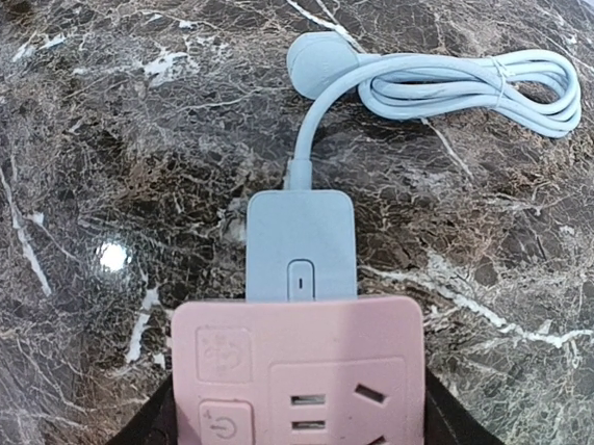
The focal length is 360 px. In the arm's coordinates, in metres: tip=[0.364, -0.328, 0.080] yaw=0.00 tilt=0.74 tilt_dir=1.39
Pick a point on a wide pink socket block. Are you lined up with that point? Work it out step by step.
Wide pink socket block: at (300, 357)
Going straight down, the gripper lands at: (304, 386)
Gap right in the picture ≈ -0.004 m
Gap up in the picture ≈ 0.012 m
Picture right, in the arm's axes = (cos(yaw), sin(yaw)) = (cos(0.00), sin(0.00)) = (1.000, 0.000)
Picture up, in the arm's axes = (-sin(yaw), cos(yaw)) = (0.000, 1.000)
Move = gap right · picture right + gap up · picture up = -0.004 · (1.000, 0.000) + 0.012 · (0.000, 1.000) = (-0.004, 0.012) m
Goal = tip + move = (0.364, -0.328) + (-0.004, 0.012) = (0.360, -0.316) m
Distance to move = √((-0.004)² + 0.012²) = 0.013 m
Lined up (within 0.02 m)? 0.013 < 0.02, so yes
